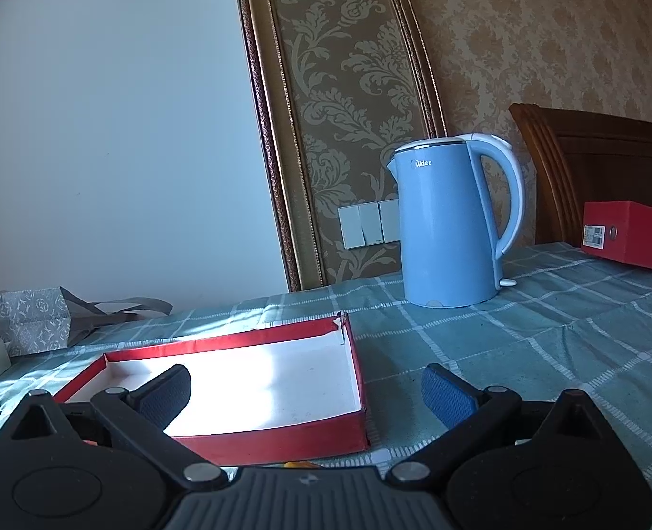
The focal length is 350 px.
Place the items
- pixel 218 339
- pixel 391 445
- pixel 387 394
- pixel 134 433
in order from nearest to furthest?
pixel 134 433 → pixel 391 445 → pixel 387 394 → pixel 218 339

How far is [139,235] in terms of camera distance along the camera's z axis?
2.530ft

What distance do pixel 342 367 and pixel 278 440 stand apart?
0.462ft

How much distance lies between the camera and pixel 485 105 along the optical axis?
801mm

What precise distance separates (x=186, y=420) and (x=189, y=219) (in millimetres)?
575

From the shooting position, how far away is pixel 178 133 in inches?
29.25

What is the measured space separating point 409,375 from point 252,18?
2.574ft

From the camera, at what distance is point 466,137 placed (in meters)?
0.445

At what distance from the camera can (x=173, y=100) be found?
73.1 cm

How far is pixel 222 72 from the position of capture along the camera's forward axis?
0.721 metres

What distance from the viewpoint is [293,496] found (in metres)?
0.048

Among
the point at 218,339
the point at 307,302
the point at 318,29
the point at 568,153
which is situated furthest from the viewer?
the point at 568,153

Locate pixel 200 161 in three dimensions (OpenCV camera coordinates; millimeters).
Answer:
(-281, -239, 752)

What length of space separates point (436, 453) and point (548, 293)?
0.476 m

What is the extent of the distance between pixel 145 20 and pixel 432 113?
775 millimetres

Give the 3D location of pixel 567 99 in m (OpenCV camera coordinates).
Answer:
(0.751, -0.518, 0.824)

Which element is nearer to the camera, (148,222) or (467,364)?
(467,364)

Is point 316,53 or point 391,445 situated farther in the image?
point 316,53

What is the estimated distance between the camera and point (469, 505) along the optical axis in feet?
0.144

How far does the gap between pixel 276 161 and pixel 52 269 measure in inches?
27.18

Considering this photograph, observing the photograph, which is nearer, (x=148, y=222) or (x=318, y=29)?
(x=318, y=29)

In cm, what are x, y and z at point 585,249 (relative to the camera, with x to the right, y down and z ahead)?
(49.1, -3.5, 54.3)

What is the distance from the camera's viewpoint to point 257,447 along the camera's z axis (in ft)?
0.693
